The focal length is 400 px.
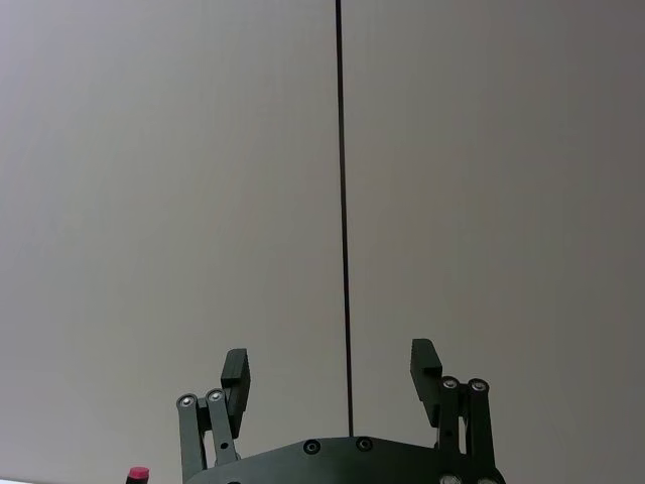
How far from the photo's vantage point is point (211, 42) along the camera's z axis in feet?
1.067

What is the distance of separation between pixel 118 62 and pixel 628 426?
0.530 metres

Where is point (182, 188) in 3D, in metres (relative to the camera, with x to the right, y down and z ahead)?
(-0.125, -0.049, 0.361)

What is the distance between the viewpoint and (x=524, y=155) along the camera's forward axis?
0.295 m

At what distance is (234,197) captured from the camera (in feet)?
1.156

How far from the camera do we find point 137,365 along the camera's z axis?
419 millimetres

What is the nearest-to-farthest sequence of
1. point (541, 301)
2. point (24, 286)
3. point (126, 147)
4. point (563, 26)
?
point (563, 26), point (541, 301), point (126, 147), point (24, 286)

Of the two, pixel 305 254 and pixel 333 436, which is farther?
pixel 333 436

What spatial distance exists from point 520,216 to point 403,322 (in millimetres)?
128

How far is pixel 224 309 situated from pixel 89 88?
0.236m

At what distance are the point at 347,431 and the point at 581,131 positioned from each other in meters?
0.324

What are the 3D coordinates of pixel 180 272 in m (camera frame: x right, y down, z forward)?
(-0.134, 0.029, 0.382)

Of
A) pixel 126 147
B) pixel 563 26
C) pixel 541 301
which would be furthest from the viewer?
pixel 126 147

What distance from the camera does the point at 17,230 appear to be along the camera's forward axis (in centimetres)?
40.9

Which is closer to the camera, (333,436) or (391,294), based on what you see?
(391,294)

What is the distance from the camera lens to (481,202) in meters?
0.309

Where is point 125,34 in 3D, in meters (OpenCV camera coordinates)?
(-0.167, -0.179, 0.338)

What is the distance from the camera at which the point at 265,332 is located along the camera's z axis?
1.236 ft

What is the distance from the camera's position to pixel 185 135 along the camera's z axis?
34.9 centimetres

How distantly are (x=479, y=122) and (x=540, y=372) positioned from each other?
8.34 inches

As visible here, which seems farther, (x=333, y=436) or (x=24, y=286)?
(x=24, y=286)

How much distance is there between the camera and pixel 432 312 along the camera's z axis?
338 mm

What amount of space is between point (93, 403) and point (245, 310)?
0.758 ft
